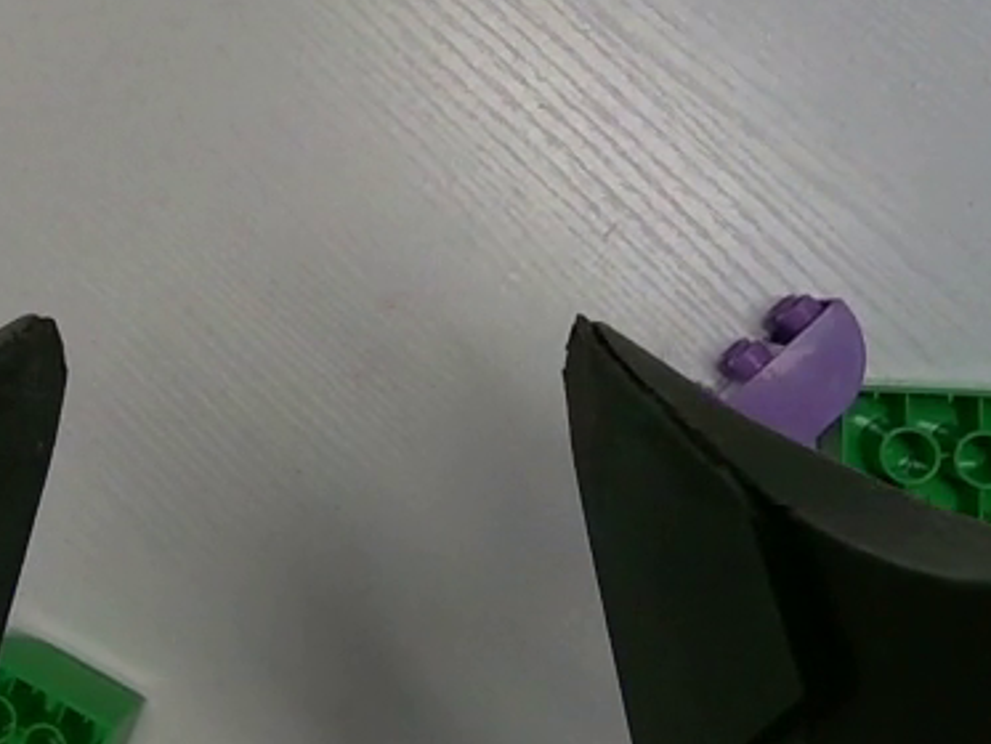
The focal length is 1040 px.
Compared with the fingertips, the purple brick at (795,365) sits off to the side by 10.5 cm to the right.
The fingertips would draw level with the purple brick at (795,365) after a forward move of 4.3 cm.
